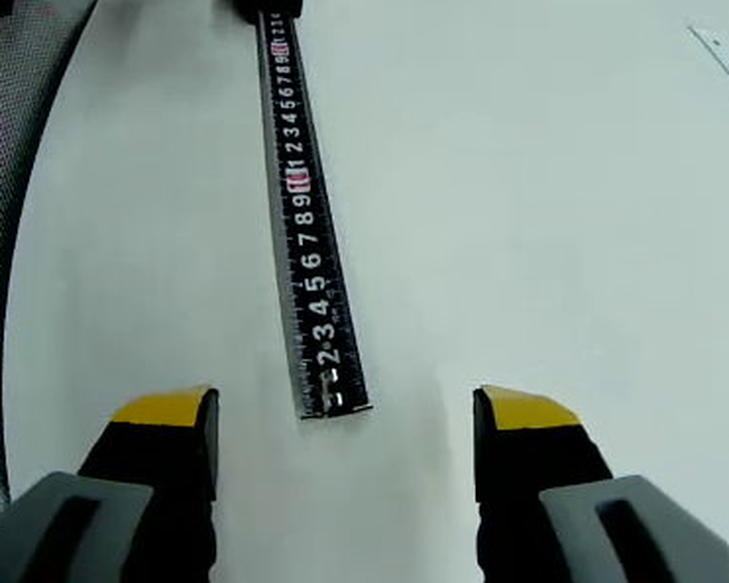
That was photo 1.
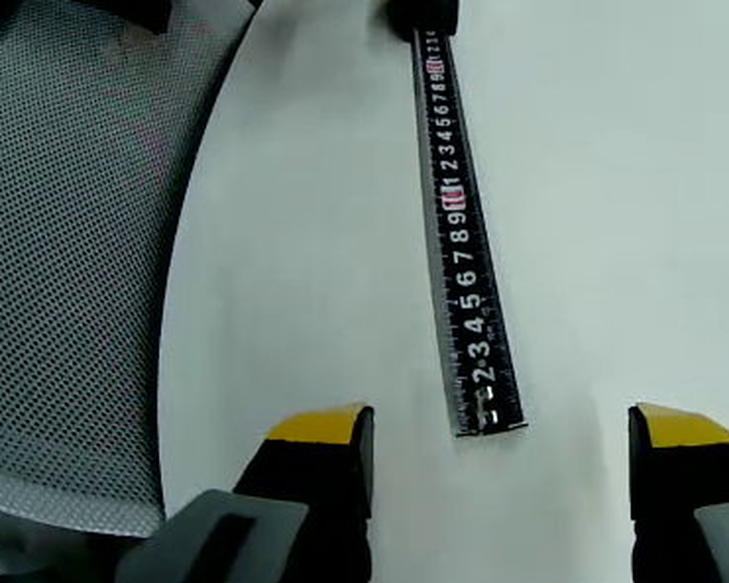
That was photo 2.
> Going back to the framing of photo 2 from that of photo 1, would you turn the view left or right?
Left
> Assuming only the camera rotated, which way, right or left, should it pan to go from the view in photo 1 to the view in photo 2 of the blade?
Left
